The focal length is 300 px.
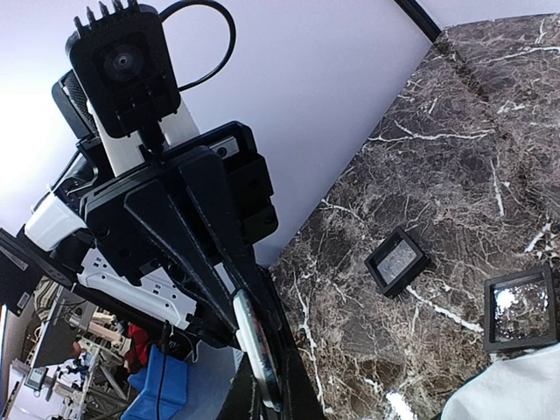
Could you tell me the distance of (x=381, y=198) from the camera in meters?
0.46

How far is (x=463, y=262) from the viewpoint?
27.9 cm

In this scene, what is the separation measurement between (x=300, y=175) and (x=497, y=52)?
1.524 feet

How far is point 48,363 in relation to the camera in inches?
27.81

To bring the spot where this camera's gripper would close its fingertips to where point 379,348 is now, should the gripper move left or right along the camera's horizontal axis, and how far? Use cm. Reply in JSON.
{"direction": "right", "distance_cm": 12.6}

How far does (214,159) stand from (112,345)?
4.404 ft

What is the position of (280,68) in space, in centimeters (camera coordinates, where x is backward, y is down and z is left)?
(-56.1, -28.7, -1.7)

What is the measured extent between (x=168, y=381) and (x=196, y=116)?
61.2cm

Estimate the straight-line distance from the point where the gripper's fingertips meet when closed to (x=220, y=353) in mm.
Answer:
592

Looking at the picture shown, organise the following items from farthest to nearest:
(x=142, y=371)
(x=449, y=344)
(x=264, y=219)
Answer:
(x=142, y=371)
(x=449, y=344)
(x=264, y=219)

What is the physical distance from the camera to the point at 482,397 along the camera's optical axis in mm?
153

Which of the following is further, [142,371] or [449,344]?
[142,371]

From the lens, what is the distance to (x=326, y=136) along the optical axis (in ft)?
2.03

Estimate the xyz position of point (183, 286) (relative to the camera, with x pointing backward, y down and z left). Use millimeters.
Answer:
(-143, 38, 45)

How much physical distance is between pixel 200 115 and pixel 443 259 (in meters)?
0.49

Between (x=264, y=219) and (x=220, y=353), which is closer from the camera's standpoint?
(x=264, y=219)

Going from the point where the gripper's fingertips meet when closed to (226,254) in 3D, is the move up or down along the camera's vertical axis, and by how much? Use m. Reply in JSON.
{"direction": "up", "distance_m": 0.036}

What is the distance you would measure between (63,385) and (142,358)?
278.9cm

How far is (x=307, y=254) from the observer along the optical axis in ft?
1.81

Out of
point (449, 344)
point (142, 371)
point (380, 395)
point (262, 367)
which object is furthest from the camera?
point (142, 371)

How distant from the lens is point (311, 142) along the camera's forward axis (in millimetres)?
618

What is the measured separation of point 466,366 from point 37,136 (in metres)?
0.80

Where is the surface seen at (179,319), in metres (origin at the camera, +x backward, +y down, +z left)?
(-0.423, 0.167, 0.141)

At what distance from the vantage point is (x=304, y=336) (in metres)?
0.43

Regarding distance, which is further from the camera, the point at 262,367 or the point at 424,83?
the point at 424,83

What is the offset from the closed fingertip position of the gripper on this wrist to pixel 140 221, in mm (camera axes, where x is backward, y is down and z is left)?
(-23, -47, 55)

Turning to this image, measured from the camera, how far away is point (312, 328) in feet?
1.41
